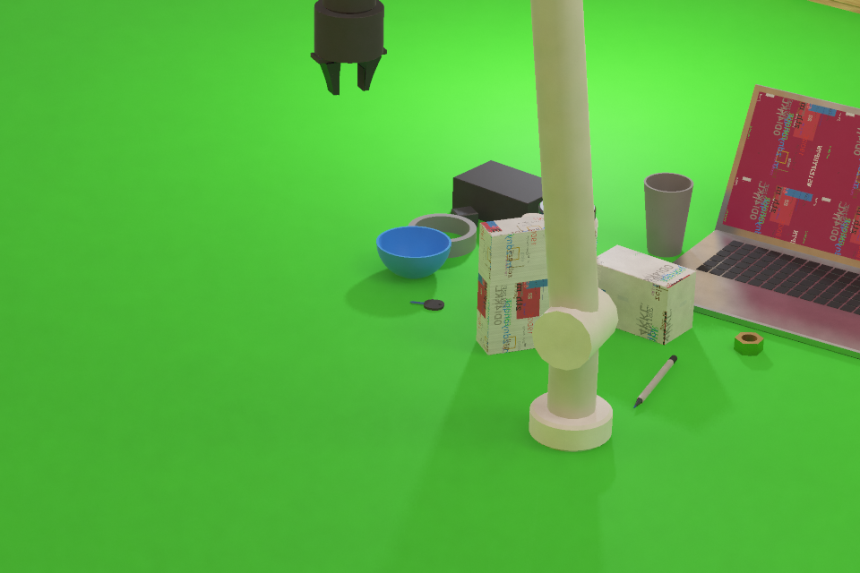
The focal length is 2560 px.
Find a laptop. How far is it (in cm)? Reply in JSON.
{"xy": [788, 226], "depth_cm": 349.4}
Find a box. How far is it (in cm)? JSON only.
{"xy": [648, 294], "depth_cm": 324.0}
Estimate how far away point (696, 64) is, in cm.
414.7
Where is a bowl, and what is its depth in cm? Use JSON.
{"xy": [413, 251], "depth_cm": 345.8}
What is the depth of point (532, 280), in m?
3.193
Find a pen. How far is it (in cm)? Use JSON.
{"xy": [656, 380], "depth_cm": 314.9}
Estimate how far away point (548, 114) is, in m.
2.852
